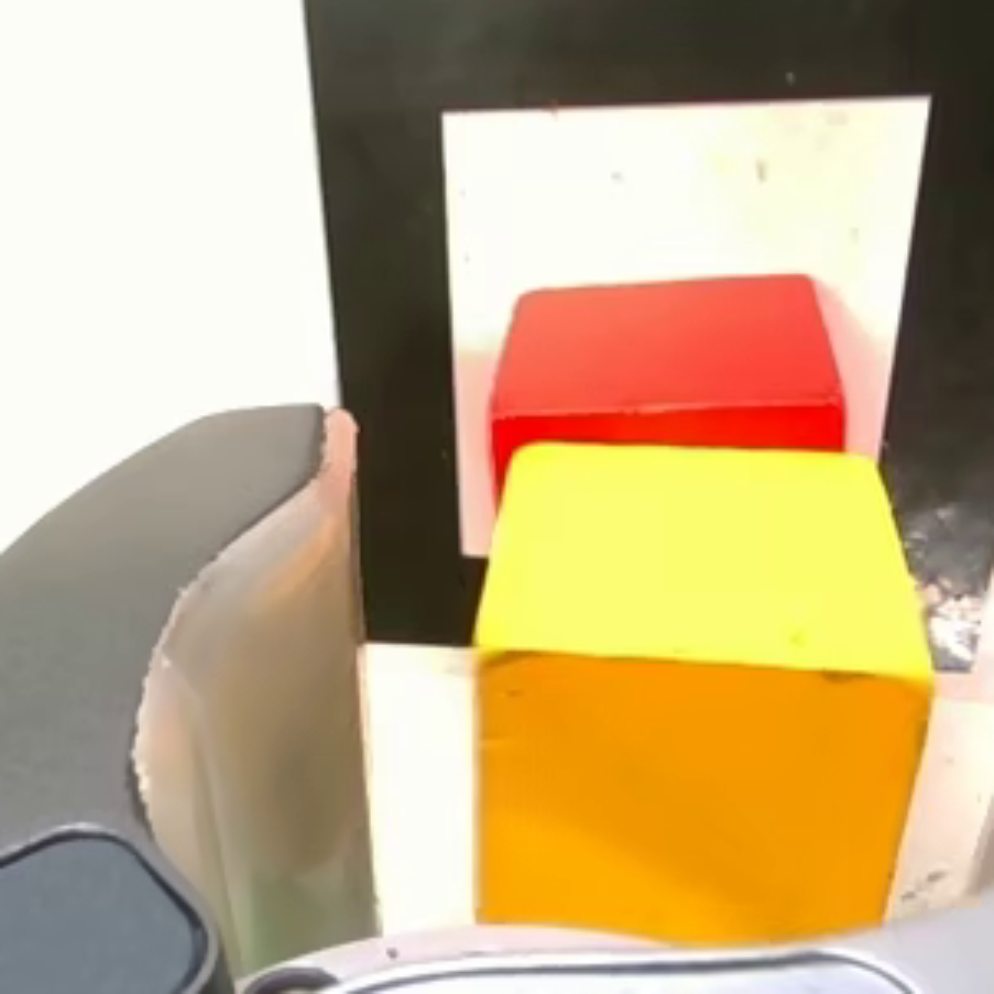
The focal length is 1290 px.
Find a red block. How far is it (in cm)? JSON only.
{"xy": [718, 364], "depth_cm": 15.3}
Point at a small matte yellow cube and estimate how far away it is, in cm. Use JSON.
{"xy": [701, 639], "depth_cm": 11.7}
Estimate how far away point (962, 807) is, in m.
0.21
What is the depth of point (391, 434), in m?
0.20
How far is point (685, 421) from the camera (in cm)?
14.6
